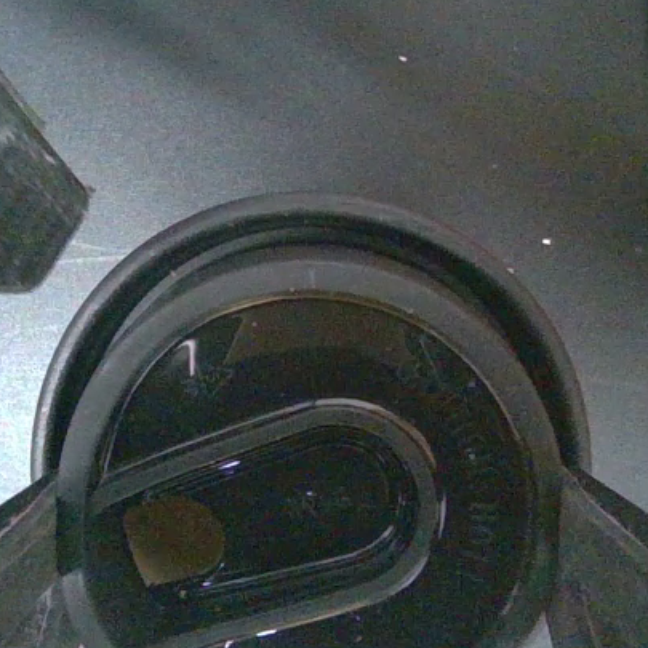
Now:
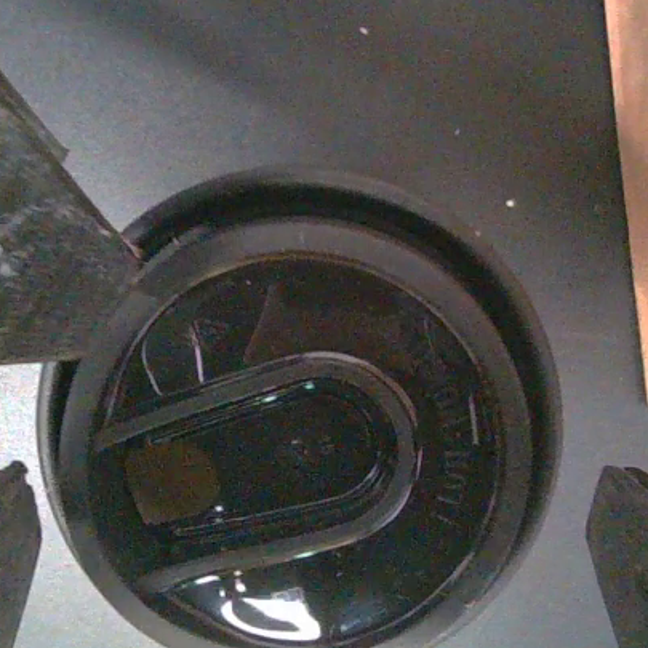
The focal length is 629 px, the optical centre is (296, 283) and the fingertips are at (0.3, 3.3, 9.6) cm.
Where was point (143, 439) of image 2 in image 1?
[142, 496]
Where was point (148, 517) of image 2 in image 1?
[149, 578]
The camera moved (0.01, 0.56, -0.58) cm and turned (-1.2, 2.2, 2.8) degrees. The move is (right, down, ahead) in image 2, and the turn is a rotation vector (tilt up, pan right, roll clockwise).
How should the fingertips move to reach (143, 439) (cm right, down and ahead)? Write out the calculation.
Match in image 1: (142, 496)
Lens distortion: small
With the camera's turn undone = (142, 496) rotated by (1.2, -2.2, -2.8) degrees = (128, 491)
Shift in y = 491 − 439 = 52 px
Pixels from centre = 491 − 283 = 208 px
Depth = (focal length × move down − pixels from centre × move ahead) / shift = (629 × 0.56 − 208 × (-0.58)) / 52 = (352.24 − (-120.64)) / 52 = 472.88 / 52 = 9.1 cm
Right of the camera = (x − centre x) × depth / focal length = (143 − 296) × 9.1 / 629 = -2.2 cm
Down from the camera = (y − centre y) × depth / focal length = (439 − 283) × 9.1 / 629 = 2.3 cm
Offset = (right, down, depth) − fingertips = (-2.2, 2.3, 9.1) − (0.3, 3.3, 9.6) = (-2.5, -1.0, -0.5) cm
Is that point where the fingertips would close? maybe
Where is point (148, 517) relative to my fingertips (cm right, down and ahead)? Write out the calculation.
Match in image 1: (149, 578)
Lens distortion: small
With the camera's turn undone = (149, 578) rotated by (1.2, -2.2, -2.8) degrees = (139, 572)
Shift in y = 572 − 517 = 55 px
Pixels from centre = 572 − 283 = 289 px
Depth = (focal length × move down − pixels from centre × move ahead) / shift = (629 × 0.56 − 289 × (-0.58)) / 55 = (352.24 − (-167.62)) / 55 = 519.86 / 55 = 9.5 cm
Right of the camera = (x − centre x) × depth / focal length = (148 − 296) × 9.5 / 629 = -2.2 cm
Down from the camera = (y − centre y) × depth / focal length = (517 − 283) × 9.5 / 629 = 3.5 cm
Offset = (right, down, depth) − fingertips = (-2.2, 3.5, 9.5) − (0.3, 3.3, 9.6) = (-2.5, 0.2, -0.1) cm
Is that point where the fingertips would close? maybe
